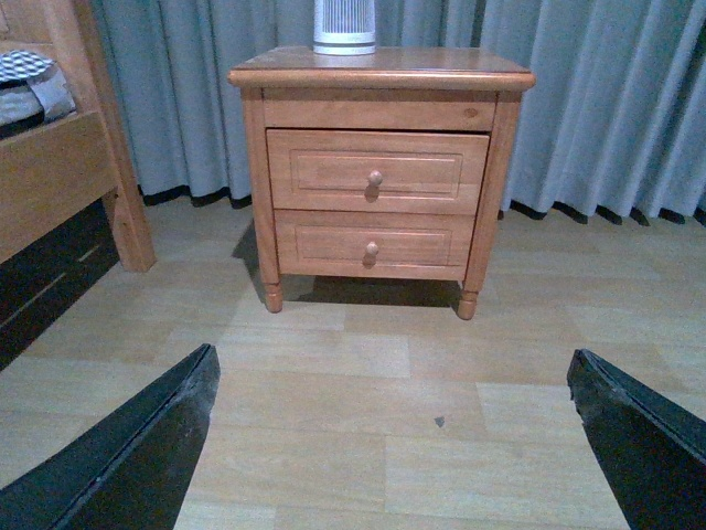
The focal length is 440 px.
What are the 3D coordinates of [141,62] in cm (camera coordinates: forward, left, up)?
(109.7, 53.1, 52.5)

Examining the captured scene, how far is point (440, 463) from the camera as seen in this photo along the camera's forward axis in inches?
25.03

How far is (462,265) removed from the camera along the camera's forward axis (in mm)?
827

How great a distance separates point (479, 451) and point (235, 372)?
0.43m

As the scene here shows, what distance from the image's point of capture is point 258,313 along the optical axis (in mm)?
955

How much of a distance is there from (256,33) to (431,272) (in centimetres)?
71.5

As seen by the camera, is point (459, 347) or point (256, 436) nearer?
point (256, 436)

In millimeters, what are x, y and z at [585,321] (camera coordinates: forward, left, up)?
(927, -492, -107)

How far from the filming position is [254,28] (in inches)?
40.85

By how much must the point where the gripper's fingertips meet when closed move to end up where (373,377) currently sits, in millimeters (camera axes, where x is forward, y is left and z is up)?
(687, -28, -168)

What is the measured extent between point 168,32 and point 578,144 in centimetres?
109.8

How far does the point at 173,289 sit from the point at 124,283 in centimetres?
13.1

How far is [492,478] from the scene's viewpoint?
616mm

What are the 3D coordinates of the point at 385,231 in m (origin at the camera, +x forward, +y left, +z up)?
(0.800, -0.060, 0.072)

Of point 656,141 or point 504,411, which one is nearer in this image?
point 504,411

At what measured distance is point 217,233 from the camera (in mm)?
1255

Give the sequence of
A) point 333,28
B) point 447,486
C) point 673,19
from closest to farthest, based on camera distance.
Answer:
point 447,486, point 333,28, point 673,19

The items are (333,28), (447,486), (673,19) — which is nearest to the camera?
(447,486)

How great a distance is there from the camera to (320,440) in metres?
0.67

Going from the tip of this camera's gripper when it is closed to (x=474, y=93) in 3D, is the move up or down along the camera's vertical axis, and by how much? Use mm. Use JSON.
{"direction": "up", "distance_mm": 292}

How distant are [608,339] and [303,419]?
62.3 centimetres

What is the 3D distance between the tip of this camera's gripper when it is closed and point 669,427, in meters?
0.05

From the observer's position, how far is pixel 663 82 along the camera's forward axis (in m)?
1.06

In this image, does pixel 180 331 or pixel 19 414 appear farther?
pixel 180 331

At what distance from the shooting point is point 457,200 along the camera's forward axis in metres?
0.77

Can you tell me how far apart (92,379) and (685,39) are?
4.707ft

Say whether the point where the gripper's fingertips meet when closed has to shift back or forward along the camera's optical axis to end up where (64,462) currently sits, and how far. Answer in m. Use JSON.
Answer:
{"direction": "back", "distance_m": 0.037}
